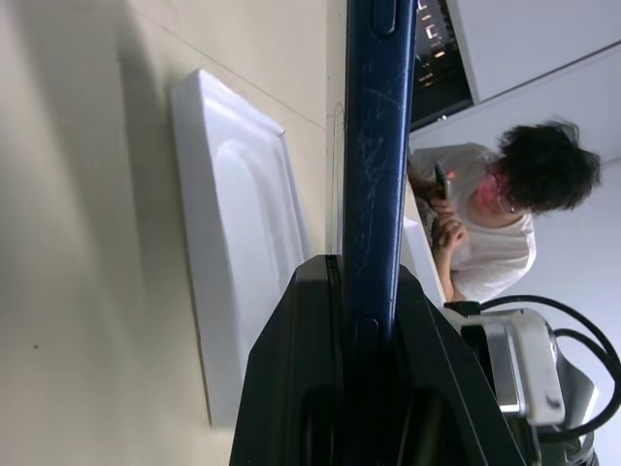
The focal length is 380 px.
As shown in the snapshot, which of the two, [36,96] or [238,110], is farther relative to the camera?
[238,110]

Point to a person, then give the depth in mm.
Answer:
[489, 219], 969 mm

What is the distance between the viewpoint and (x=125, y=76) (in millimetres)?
204

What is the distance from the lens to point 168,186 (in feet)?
0.671

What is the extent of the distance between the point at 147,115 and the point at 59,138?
0.057 m

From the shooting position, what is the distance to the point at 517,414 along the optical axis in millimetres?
163

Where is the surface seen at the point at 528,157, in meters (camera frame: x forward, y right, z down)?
(0.922, 0.530, -0.186)

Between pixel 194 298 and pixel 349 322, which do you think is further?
pixel 194 298

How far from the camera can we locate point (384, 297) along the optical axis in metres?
0.063

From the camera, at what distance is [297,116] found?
0.395 meters

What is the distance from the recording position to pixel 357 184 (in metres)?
0.062

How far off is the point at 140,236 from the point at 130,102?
76 millimetres

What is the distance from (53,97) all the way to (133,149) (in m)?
0.039

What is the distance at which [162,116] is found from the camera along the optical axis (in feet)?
0.714

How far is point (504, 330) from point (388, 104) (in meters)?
0.154

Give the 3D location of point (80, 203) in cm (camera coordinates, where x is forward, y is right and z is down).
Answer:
(15.9, -9.7, -1.3)

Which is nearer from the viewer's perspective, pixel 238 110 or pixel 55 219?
pixel 55 219

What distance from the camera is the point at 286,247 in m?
0.280
